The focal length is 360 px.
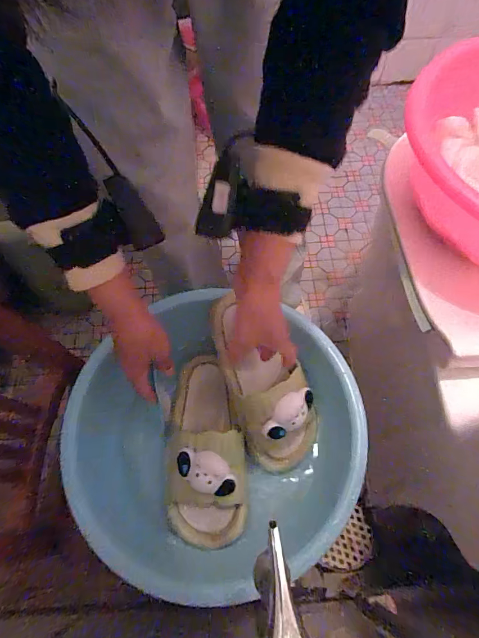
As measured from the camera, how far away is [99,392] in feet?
1.474

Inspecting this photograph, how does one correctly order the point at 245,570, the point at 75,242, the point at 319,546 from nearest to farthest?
the point at 75,242
the point at 319,546
the point at 245,570

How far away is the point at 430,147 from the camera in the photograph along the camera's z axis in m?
0.446

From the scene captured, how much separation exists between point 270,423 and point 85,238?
10.92 inches

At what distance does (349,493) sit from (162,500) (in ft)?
0.717

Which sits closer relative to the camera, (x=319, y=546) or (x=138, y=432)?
(x=319, y=546)

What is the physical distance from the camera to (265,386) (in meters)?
0.467

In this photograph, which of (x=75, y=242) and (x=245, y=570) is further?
(x=245, y=570)

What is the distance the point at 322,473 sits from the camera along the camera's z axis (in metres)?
0.435

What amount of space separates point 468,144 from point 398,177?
98 mm

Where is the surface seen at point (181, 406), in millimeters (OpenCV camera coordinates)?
(-80, 120, 499)

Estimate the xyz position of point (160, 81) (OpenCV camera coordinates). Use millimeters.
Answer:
(-91, -273, 419)

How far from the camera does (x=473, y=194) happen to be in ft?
1.332

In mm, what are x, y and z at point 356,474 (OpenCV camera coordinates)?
(126, 168, 394)

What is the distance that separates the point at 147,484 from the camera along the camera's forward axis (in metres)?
0.442

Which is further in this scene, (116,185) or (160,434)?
(160,434)

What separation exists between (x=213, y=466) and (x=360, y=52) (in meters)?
0.416

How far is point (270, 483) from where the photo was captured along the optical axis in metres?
0.483

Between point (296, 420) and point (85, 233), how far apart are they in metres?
0.299

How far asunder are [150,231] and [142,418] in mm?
250

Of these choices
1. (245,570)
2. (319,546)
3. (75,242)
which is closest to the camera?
(75,242)

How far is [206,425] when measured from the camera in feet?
1.630

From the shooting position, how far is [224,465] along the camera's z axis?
43.0cm
